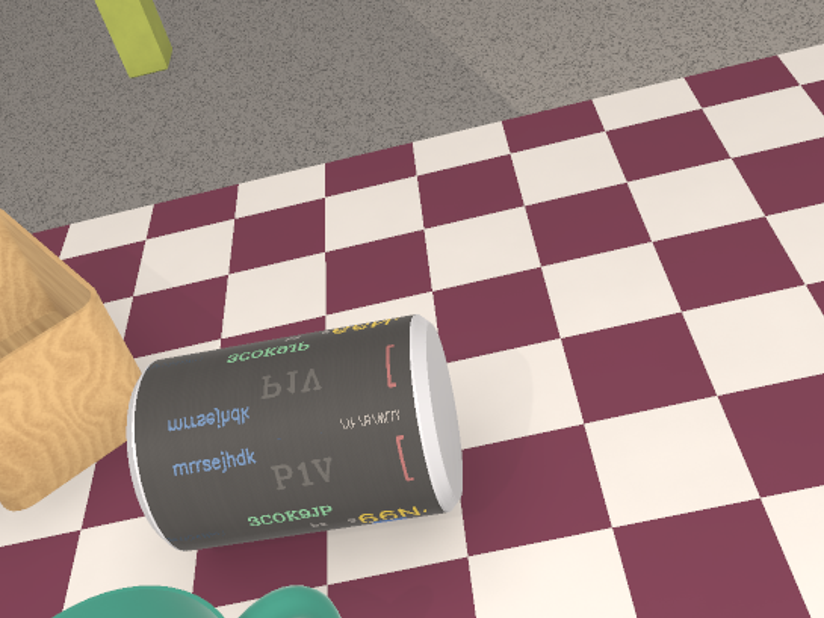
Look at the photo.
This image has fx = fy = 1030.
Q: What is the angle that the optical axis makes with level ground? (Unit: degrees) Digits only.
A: 38
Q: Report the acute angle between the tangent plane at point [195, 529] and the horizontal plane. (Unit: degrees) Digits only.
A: 85
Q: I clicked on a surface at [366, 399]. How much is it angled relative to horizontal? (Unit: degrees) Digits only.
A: 32
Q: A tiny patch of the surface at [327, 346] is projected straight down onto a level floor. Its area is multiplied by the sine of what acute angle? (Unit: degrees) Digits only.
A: 83
